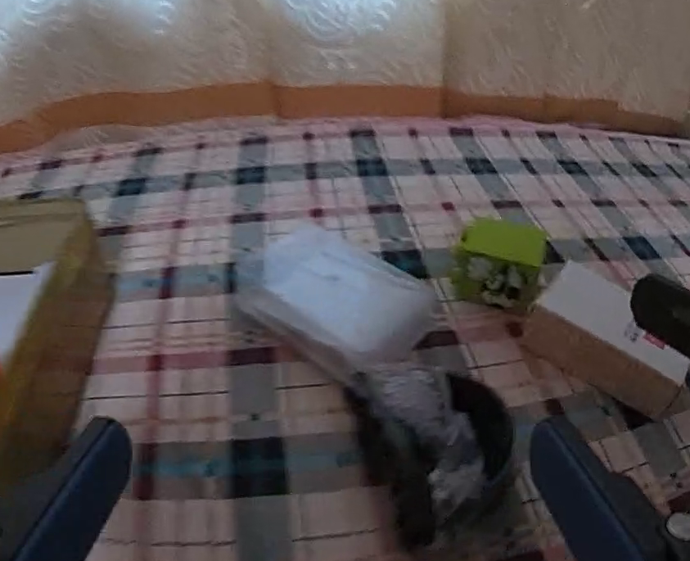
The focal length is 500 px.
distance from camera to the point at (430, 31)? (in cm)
The distance between the lens and the point at (430, 31) is 36.8cm.

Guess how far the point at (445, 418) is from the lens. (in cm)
Measured from the camera, the point at (445, 418) is 15.4cm away.

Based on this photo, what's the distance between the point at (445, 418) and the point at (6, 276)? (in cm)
The point at (445, 418) and the point at (6, 276) are 24.0cm apart.

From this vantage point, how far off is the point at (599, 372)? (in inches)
The range from the camera to the point at (599, 372) is 7.8in.

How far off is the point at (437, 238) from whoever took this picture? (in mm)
The depth of the point at (437, 238) is 286mm.

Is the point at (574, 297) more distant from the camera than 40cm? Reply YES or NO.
NO

